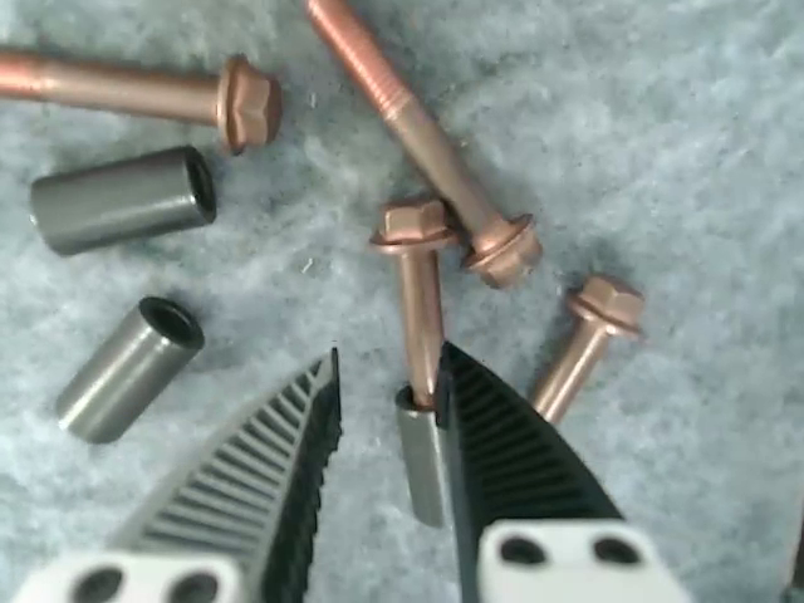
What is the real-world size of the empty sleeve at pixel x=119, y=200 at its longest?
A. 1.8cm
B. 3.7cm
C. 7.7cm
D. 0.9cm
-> B
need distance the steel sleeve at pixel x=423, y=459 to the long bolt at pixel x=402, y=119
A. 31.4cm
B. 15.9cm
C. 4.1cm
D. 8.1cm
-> D
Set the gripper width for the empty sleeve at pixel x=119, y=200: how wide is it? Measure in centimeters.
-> 1.6cm
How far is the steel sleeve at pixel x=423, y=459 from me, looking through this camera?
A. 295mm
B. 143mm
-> B
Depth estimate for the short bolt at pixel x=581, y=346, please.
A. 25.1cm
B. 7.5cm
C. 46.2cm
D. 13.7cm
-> D
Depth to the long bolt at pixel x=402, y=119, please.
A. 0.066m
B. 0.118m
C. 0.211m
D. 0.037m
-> B
